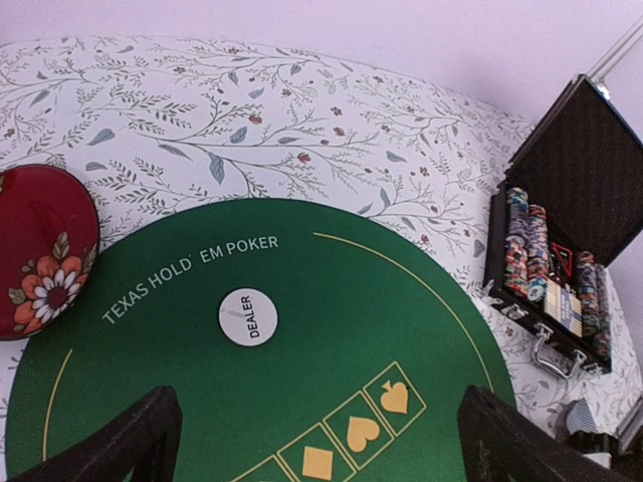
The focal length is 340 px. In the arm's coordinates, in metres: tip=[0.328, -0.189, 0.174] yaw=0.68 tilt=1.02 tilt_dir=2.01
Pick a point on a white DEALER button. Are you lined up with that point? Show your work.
White DEALER button: at (247, 317)
Where the gripper would land if lowered vertically: (239, 412)
Offset right in the image ≈ 0.001 m
Offset up in the image ≈ 0.075 m
Image right, in the arm's axes = (cos(yaw), sin(yaw)) = (cos(0.68), sin(0.68)) = (0.778, 0.629)
Image up, in the arm's axes = (-sin(yaw), cos(yaw)) = (-0.629, 0.778)
Move = offset right · image right + offset up · image up = 0.001 · (0.778, 0.629) + 0.075 · (-0.629, 0.778) = (-0.046, 0.059) m
New position = tip + move = (0.328, -0.189) + (-0.046, 0.059) = (0.282, -0.130) m
Length of the move = √((-0.046)² + 0.059²) = 0.075 m
Lined up (within 0.02 m)? 0.075 ≥ 0.02, so no
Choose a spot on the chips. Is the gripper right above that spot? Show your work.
Chips: at (538, 241)
Where the gripper would land if lowered vertically: (239, 412)
Offset right in the image ≈ 0.367 m
Offset up in the image ≈ 0.196 m
Image right, in the arm's axes = (cos(yaw), sin(yaw)) = (cos(0.68), sin(0.68)) = (0.778, 0.629)
Image up, in the arm's axes = (-sin(yaw), cos(yaw)) = (-0.629, 0.778)
Move = offset right · image right + offset up · image up = 0.367 · (0.778, 0.629) + 0.196 · (-0.629, 0.778) = (0.162, 0.383) m
New position = tip + move = (0.328, -0.189) + (0.162, 0.383) = (0.490, 0.194) m
Length of the move = √(0.162² + 0.383²) = 0.416 m
Lined up (within 0.02 m)? 0.416 ≥ 0.02, so no
